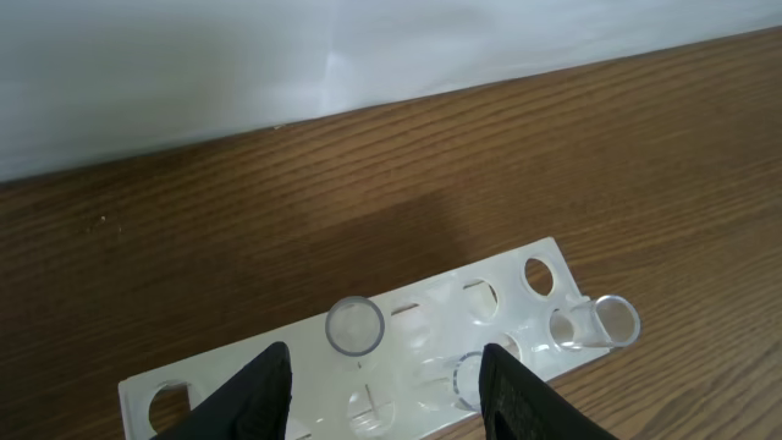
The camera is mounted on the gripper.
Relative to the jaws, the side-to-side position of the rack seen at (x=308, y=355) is 3 centimetres left.
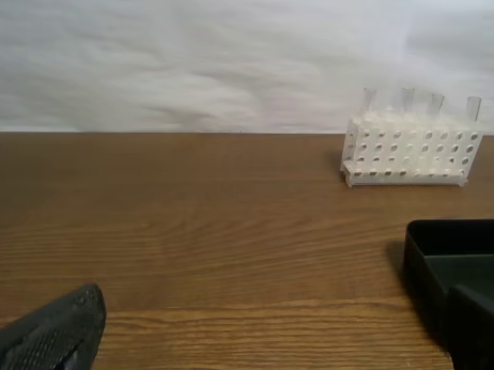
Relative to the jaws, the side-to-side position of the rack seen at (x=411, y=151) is 18 centimetres right.
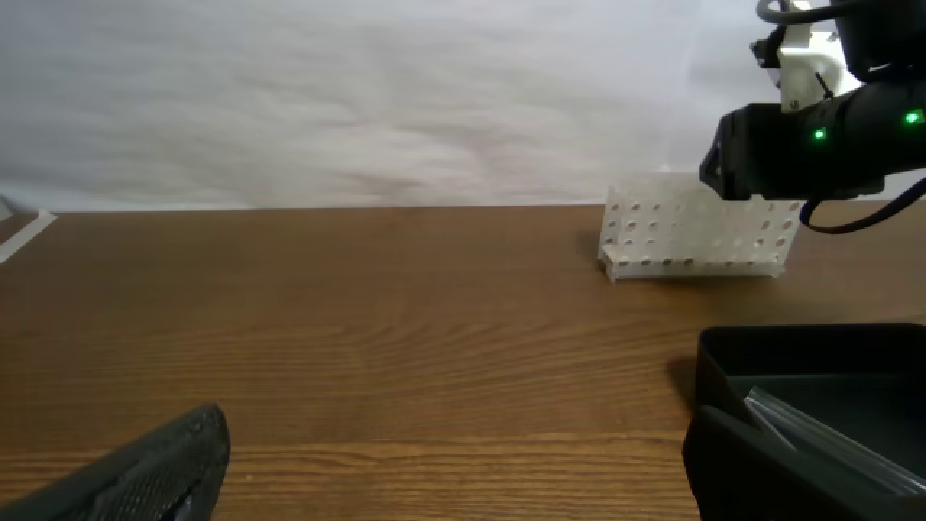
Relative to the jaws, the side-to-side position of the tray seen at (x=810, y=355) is 26 centimetres right.
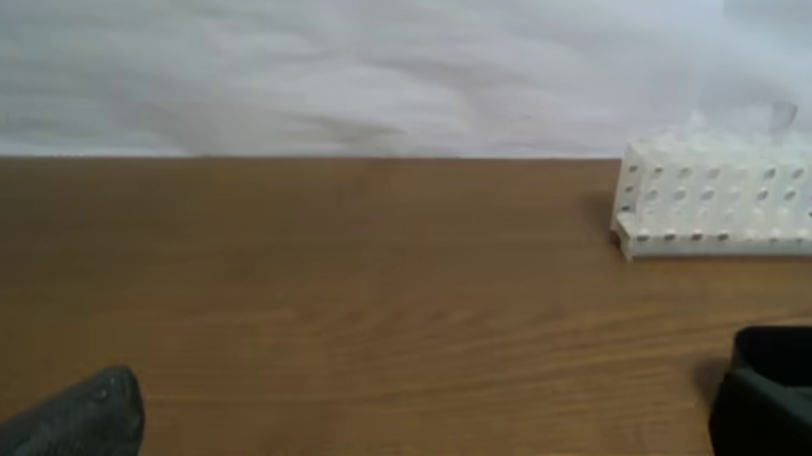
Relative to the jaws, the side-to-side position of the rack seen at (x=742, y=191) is 24 centimetres right.
